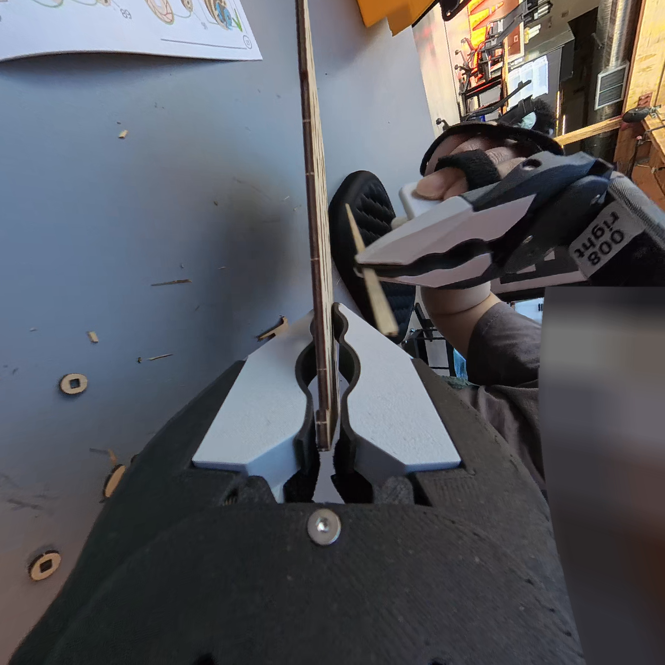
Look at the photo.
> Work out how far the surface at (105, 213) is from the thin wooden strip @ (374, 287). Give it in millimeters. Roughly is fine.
123
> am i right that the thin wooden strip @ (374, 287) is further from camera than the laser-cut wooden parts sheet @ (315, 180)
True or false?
true
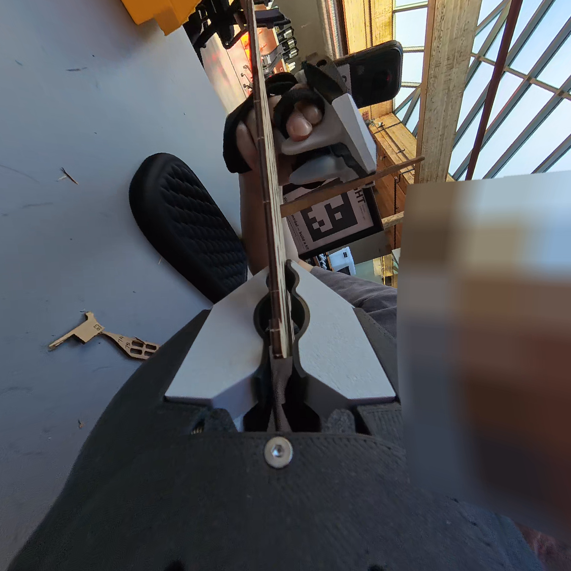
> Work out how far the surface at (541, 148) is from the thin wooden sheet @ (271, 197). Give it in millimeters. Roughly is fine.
6730
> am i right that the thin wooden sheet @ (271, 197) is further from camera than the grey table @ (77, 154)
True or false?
false
